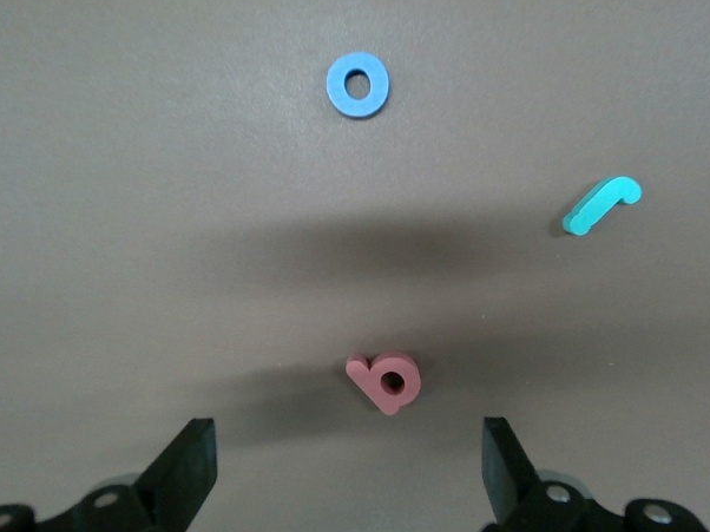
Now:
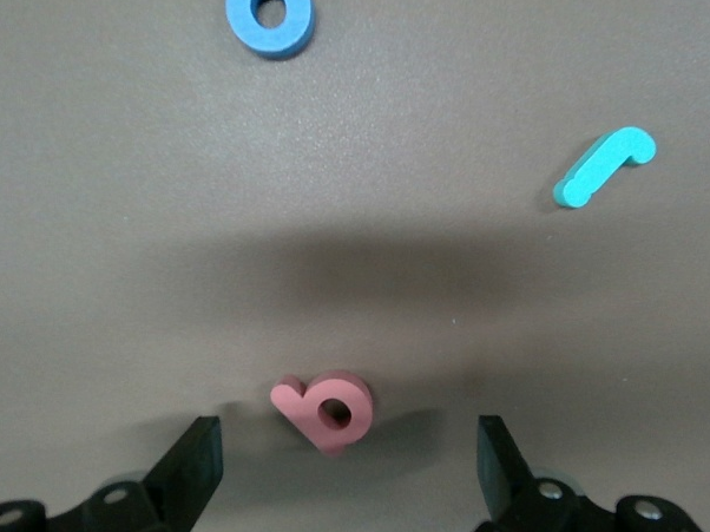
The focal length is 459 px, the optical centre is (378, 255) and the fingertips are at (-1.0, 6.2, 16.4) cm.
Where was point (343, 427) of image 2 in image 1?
[399, 393]
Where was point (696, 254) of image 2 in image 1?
[670, 270]
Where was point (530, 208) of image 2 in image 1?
[544, 233]
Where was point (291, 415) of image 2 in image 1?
[361, 384]
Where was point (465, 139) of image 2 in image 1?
[497, 181]
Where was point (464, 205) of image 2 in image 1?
[494, 227]
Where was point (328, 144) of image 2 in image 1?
[394, 182]
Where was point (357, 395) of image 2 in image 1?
[410, 369]
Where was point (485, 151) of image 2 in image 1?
[512, 190]
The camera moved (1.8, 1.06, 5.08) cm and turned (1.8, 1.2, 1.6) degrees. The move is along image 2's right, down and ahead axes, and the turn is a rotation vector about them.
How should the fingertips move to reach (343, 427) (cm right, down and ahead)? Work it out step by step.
In image 1: (399, 393)
Lens distortion: small
Corrected for the turn = (399, 393) rotated by (-1.8, -1.2, -1.6) degrees = (394, 408)
Parallax in x = 394 - 343 = 51 px
Pixels from centre = 394 - 378 = 16 px
Depth = (focal length · move right - pixels from centre · move ahead) / parallax = (459 · 1.8 - 16 · 5.08) / 51 = (826.2 - 81.28) / 51 = 744.92 / 51 = 14.6 cm
Right of the camera = (x - centre x) · depth / focal length = (343 - 378) · 14.6 / 459 = -1.1 cm
Down from the camera = (y - centre y) · depth / focal length = (427 - 255) · 14.6 / 459 = 5.5 cm
From the fingertips = (right, down, depth) - fingertips = (-1.1, 5.5, 14.6) - (-1.0, 6.2, 16.4) = (-0.1, -0.7, -1.8) cm
Would the fingertips close on that exact spot? yes
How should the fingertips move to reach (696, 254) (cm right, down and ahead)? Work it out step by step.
In image 1: (670, 270)
Lens distortion: small
Corrected for the turn = (670, 270) rotated by (-1.8, -1.2, -1.6) degrees = (658, 276)
Parallax in x = 658 - 696 = -38 px
Pixels from centre = 658 - 378 = 280 px
Depth = (focal length · move right - pixels from centre · move ahead) / parallax = (459 · 1.8 - 280 · 5.08) / (-38) = (826.2 - 1422.4) / (-38) = -596.2 / (-38) = 15.7 cm
Right of the camera = (x - centre x) · depth / focal length = (696 - 378) · 15.7 / 459 = 10.9 cm
Down from the camera = (y - centre y) · depth / focal length = (254 - 255) · 15.7 / 459 = 0.0 cm
From the fingertips = (right, down, depth) - fingertips = (10.9, 0.0, 15.7) - (-1.0, 6.2, 16.4) = (11.9, -6.2, -0.7) cm
Would the fingertips close on that exact spot? no
